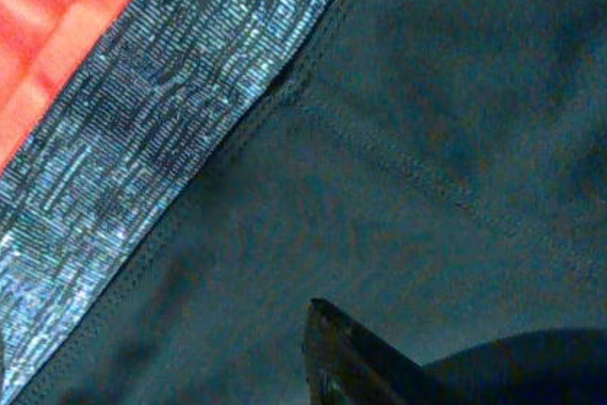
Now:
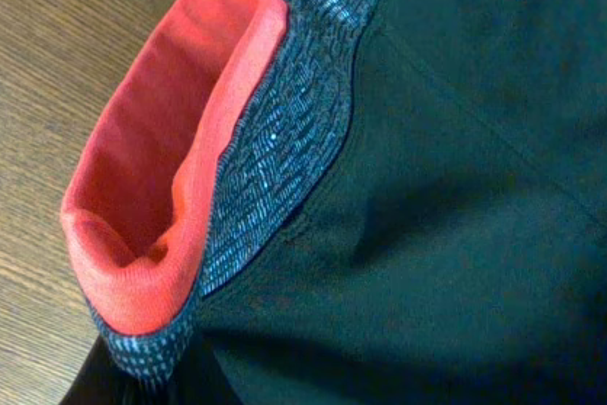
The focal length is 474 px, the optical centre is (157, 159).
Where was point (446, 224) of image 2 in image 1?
out of view
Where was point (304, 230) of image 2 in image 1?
out of view
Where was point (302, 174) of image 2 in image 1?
out of view
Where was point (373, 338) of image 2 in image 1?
out of view
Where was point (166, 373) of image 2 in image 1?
on the gripper
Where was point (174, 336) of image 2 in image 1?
on the gripper
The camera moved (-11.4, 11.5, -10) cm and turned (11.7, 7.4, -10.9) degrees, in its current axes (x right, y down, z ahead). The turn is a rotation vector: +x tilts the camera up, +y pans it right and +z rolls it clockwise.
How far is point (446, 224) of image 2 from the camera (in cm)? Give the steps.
Same point in image 1: out of view, so can't triangulate
Estimated depth ≈ 22.8 cm
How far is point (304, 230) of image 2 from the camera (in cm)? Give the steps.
Same point in image 1: out of view, so can't triangulate
Estimated depth ≈ 20.9 cm
